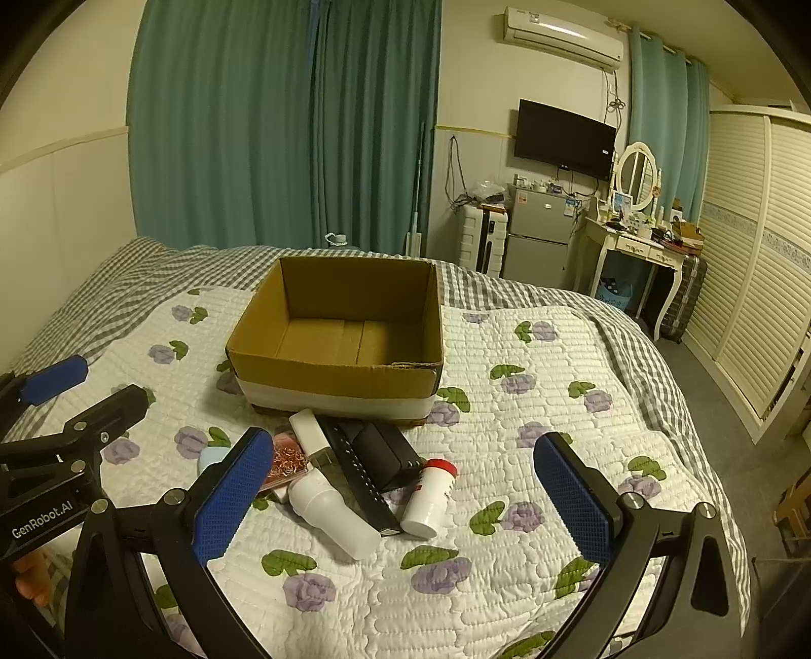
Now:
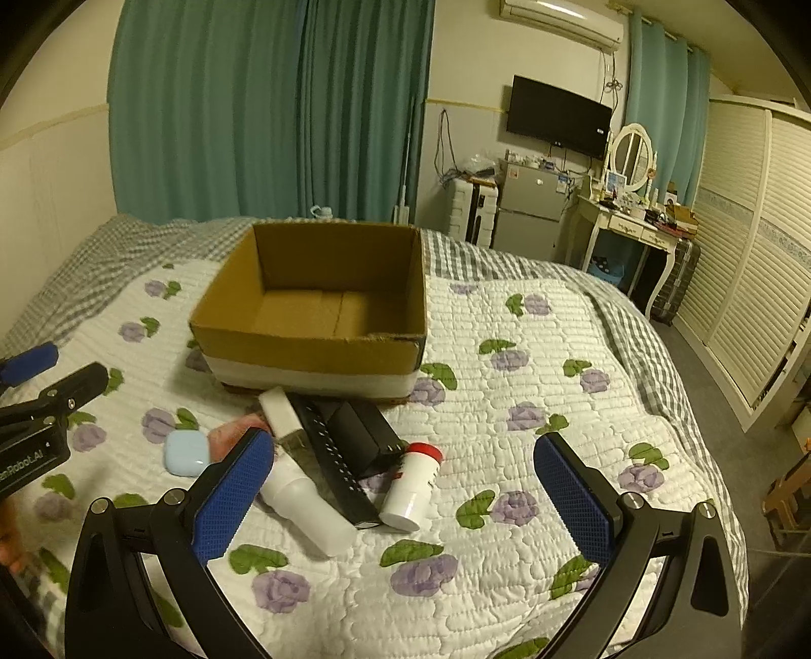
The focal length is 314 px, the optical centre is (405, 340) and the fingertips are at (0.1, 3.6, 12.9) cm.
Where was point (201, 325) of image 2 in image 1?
[237, 352]
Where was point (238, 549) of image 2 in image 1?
[270, 554]
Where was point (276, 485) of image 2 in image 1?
[307, 497]
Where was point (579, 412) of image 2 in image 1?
[583, 430]
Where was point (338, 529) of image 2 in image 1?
[363, 536]
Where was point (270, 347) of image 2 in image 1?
[303, 374]
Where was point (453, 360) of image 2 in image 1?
[467, 385]
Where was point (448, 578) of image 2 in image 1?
[463, 578]
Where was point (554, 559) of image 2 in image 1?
[557, 560]
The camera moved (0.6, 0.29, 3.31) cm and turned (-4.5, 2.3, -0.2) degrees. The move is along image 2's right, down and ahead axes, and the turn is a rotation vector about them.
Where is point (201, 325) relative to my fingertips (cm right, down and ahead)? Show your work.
Match in image 1: (237, 352)
Lens distortion: too large to triangulate
Depth: about 22.8 cm
Right of the camera: about -17.5 cm
Down from the camera: about -1.3 cm
Offset = (right, down, depth) - fingertips = (-17.5, -1.3, 22.8) - (0.1, 3.6, 12.9) = (-17.6, -4.9, 9.9) cm
Would the fingertips close on that exact spot? no
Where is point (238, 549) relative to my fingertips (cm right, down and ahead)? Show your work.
Match in image 1: (270, 554)
Lens distortion: too large to triangulate
Depth: about 17.4 cm
Right of the camera: about -12.7 cm
Down from the camera: about 16.0 cm
Offset = (right, down, depth) - fingertips = (-12.7, 16.0, 17.4) - (0.1, 3.6, 12.9) = (-12.8, 12.4, 4.5) cm
Would the fingertips close on that exact spot? no
